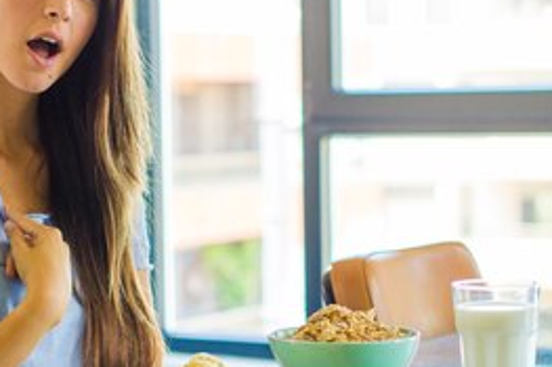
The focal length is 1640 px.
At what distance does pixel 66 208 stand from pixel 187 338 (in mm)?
1926

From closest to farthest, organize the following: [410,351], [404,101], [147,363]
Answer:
[410,351]
[147,363]
[404,101]

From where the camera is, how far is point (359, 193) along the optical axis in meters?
3.67

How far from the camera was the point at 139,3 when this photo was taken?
390cm

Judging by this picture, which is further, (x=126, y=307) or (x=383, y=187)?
(x=383, y=187)

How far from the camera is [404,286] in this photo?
2289 millimetres

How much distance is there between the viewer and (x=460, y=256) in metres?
2.46

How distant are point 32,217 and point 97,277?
11 cm

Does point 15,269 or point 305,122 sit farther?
point 305,122

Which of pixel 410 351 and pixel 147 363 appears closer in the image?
pixel 410 351

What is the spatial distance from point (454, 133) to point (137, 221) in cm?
147

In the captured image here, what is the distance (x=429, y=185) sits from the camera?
11.8ft

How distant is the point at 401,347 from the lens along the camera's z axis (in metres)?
1.56

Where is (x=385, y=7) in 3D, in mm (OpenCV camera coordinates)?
(241, -389, 3619)

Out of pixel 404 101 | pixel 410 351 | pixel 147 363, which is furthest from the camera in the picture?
pixel 404 101

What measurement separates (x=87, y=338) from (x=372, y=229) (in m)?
1.84

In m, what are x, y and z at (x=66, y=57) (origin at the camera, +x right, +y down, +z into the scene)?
(-0.25, -0.15, 1.97)

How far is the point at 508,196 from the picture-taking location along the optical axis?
11.6 ft

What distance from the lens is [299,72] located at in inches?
146

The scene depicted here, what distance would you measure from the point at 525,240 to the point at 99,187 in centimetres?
168

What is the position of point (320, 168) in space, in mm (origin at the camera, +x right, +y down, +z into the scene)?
(98, -33, 3649)

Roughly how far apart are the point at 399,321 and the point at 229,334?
1.68 m

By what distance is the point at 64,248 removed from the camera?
5.88 feet
